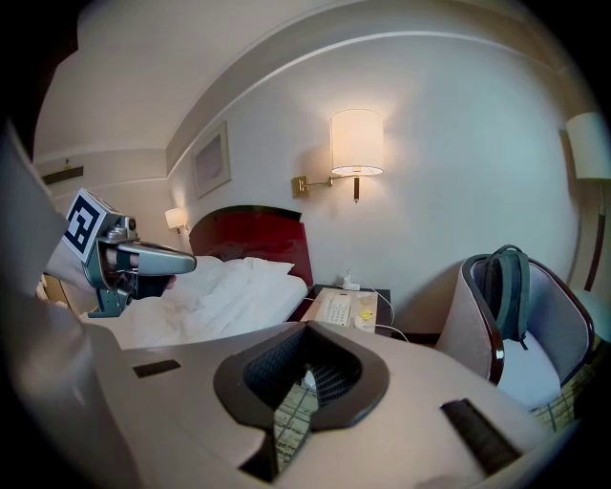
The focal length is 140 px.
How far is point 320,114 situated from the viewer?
2.287 feet

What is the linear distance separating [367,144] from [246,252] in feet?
3.997

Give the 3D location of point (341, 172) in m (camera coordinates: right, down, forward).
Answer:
(0.183, -0.388, 0.678)

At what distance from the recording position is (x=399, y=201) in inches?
26.60

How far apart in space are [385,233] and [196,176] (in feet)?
6.913

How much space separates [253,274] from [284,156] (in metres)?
0.804

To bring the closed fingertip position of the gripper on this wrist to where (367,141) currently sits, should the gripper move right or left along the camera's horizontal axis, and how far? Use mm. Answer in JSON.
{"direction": "right", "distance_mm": 260}

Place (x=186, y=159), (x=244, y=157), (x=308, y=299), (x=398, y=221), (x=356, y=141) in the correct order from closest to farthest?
1. (x=356, y=141)
2. (x=398, y=221)
3. (x=308, y=299)
4. (x=244, y=157)
5. (x=186, y=159)

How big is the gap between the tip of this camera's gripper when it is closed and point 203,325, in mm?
641

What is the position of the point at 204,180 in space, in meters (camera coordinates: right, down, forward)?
(-1.147, -0.778, 1.364)

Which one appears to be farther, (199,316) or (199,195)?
(199,195)

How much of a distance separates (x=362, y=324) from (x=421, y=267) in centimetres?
49.6

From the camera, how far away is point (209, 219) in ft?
4.835

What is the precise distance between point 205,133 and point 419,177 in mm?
2050

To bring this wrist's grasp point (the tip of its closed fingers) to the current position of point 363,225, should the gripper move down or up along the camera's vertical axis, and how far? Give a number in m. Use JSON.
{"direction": "up", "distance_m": 0.183}

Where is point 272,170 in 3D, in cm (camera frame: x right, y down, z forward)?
(-23.7, -56.1, 95.5)

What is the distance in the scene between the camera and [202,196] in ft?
4.785

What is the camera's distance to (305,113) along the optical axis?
730 millimetres

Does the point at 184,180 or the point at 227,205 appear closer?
the point at 227,205

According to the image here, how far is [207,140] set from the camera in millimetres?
1197

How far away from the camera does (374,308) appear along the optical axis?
0.685m

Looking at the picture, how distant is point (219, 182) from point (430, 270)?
186.9 centimetres

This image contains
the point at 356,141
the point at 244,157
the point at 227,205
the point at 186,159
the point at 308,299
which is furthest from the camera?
the point at 186,159

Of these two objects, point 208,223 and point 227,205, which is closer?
point 227,205

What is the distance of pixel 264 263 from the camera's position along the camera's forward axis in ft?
3.072

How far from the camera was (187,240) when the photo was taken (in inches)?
78.34

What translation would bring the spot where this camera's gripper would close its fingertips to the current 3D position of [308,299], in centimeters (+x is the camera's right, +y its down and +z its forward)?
(2.8, 27.0, 77.8)
